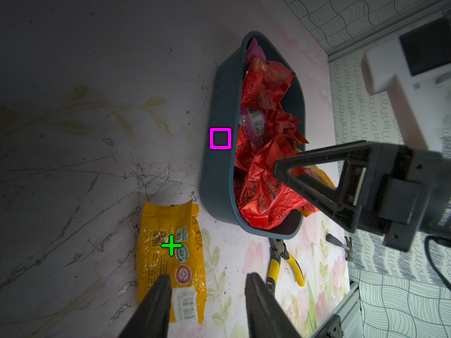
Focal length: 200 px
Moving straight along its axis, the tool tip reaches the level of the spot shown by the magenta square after 16.1 centimetres.
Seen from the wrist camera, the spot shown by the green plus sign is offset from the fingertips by 3.4 centimetres to the left.
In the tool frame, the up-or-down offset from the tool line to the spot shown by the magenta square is 1.7 centimetres up.
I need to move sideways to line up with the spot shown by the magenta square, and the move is 1.4 centimetres to the right.
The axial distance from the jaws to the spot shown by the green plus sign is 7.4 centimetres.
